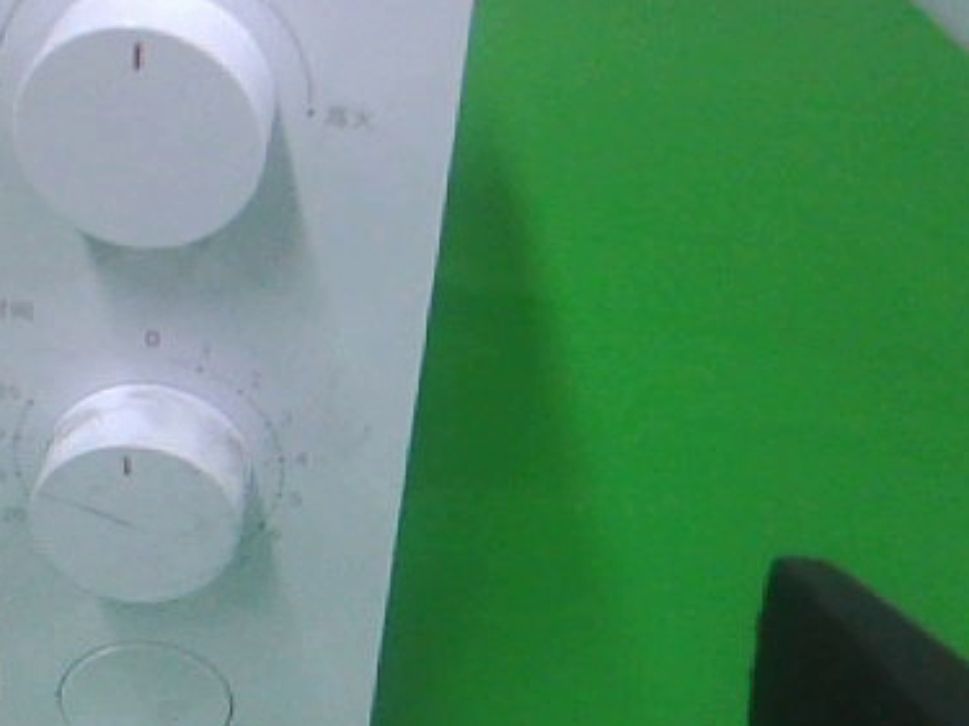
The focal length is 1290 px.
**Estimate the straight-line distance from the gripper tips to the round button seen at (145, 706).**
It measures 16.6 cm.

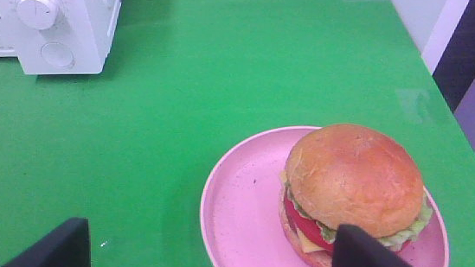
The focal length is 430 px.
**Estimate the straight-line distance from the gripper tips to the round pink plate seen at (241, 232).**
It measures 27.9 cm.

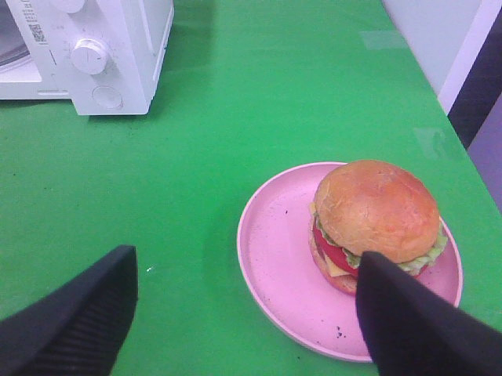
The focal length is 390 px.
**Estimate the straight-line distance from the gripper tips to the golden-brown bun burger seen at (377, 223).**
It measures 19.8 cm.

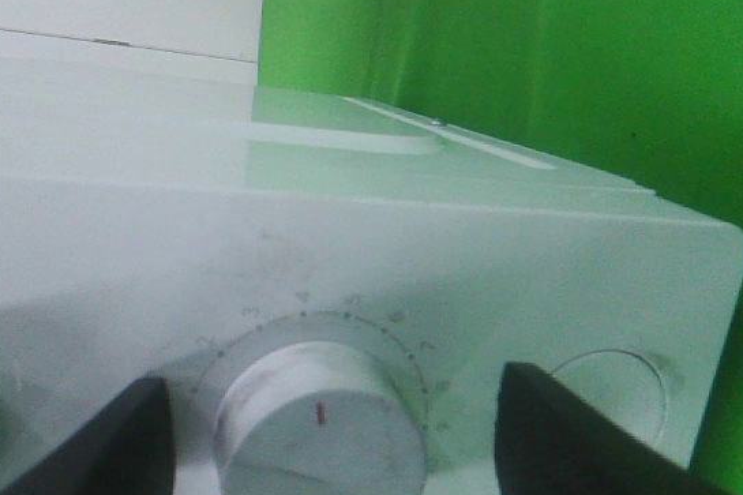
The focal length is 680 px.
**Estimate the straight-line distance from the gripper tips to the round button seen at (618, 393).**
It measures 6.9 cm.

